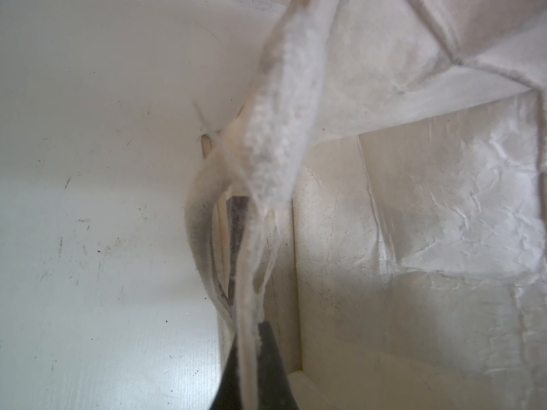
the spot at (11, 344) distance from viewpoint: 0.211 m
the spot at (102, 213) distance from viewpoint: 0.259 m
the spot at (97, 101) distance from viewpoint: 0.278 m
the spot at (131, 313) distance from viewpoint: 0.254 m
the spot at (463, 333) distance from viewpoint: 0.224 m
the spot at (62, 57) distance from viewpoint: 0.272 m
